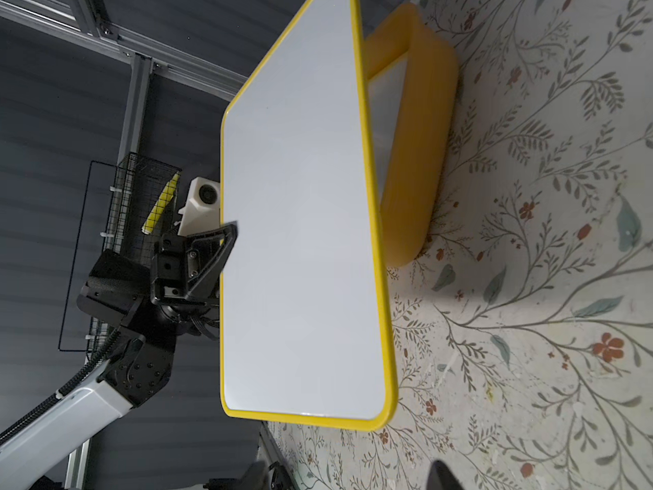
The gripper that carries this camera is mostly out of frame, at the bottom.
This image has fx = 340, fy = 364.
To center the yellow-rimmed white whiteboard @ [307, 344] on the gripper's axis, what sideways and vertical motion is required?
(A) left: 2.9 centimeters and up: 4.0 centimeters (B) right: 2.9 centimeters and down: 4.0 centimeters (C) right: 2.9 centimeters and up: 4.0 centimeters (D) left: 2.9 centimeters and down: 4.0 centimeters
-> (D) left: 2.9 centimeters and down: 4.0 centimeters
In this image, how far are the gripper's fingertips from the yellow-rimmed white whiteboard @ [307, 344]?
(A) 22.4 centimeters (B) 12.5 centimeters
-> (B) 12.5 centimeters
